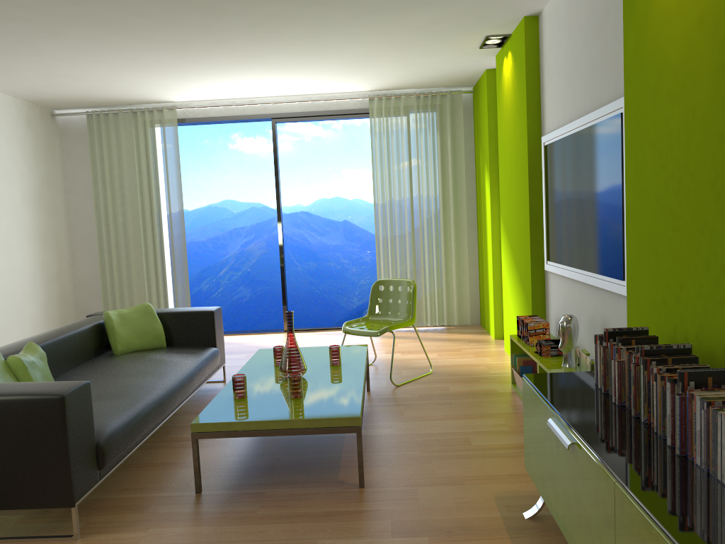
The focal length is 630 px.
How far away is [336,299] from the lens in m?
13.4

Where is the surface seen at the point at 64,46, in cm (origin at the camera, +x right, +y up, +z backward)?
(-219, 166, -461)

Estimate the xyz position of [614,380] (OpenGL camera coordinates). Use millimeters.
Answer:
(885, -382, -2209)

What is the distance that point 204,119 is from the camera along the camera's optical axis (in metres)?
7.02

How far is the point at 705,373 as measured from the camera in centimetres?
173

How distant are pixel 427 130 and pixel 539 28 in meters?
2.52

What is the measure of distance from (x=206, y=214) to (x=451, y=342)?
8.04 metres

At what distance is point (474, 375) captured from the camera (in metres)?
4.94

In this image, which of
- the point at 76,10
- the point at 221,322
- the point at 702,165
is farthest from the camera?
the point at 221,322

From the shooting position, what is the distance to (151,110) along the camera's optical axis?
22.6 ft

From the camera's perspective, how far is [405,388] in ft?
15.3

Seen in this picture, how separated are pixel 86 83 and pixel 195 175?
6.99m

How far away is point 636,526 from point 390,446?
6.94ft

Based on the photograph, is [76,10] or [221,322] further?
[221,322]

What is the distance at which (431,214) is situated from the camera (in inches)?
274

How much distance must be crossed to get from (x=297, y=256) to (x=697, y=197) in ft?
37.6

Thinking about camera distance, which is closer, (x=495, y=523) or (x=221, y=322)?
(x=495, y=523)

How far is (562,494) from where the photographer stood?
6.91 ft

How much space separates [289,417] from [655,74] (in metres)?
2.15

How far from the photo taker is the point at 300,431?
2964mm

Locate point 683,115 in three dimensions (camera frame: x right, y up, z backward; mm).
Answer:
(1128, 548, -2205)

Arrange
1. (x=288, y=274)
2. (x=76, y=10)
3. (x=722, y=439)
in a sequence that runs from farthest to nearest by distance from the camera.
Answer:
(x=288, y=274) > (x=76, y=10) > (x=722, y=439)

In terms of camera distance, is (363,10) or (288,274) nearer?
(363,10)
